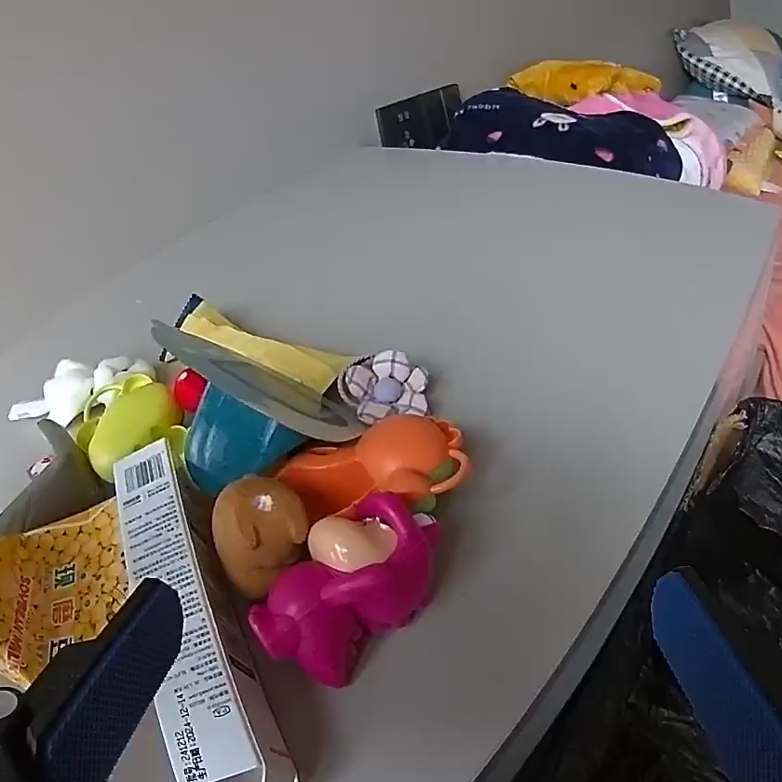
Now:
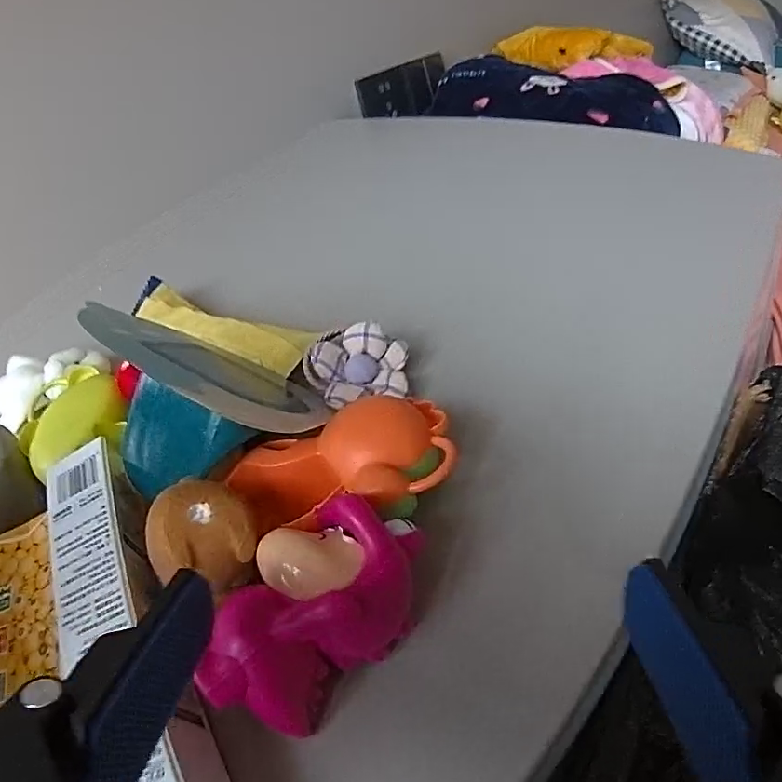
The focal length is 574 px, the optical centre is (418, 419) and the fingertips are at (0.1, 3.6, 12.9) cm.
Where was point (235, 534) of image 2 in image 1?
[292, 521]
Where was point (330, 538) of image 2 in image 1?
[369, 525]
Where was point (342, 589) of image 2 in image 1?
[379, 564]
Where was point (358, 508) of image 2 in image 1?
[392, 503]
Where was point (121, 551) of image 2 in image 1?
[189, 534]
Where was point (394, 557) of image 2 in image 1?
[419, 542]
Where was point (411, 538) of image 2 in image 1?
[432, 529]
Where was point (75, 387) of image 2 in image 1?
[131, 393]
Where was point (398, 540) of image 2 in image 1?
[423, 529]
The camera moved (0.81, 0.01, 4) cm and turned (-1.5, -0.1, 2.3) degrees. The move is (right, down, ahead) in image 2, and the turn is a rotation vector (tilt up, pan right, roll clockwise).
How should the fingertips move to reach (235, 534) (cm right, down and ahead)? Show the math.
Match in image 1: (292, 521)
Lens distortion: too large to triangulate
Depth by eye ≈ 14.0 cm
Right of the camera ≈ -4.7 cm
Down from the camera ≈ 2.9 cm
From the fingertips = (right, down, depth) - fingertips = (-4.7, 2.9, 14.0) - (0.1, 3.6, 12.9) = (-4.8, -0.7, 1.1) cm
Is that point where the fingertips would close? maybe
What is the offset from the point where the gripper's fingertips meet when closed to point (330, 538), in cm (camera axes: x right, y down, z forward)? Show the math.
Match in image 1: (369, 525)
Lens distortion: small
Without the rotation = (369, 525) rotated by (1.5, 0.1, -2.3) degrees = (374, 511)
Shift in x = 374 - 330 = 44 px
Pixels from centre = 374 - 418 = -44 px
Depth = (focal length · move right - pixels from centre · move ahead) / shift = (574 · 0.81 - (-44) · 4) / 44 = (464.94 - (-176)) / 44 = 640.94 / 44 = 14.6 cm
Right of the camera = (x - centre x) · depth / focal length = (330 - 418) · 14.6 / 574 = -2.2 cm
Down from the camera = (y - centre y) · depth / focal length = (538 - 419) · 14.6 / 574 = 3.0 cm
From the fingertips = (right, down, depth) - fingertips = (-2.2, 3.0, 14.6) - (0.1, 3.6, 12.9) = (-2.3, -0.6, 1.7) cm
Is that point where the fingertips would close? no
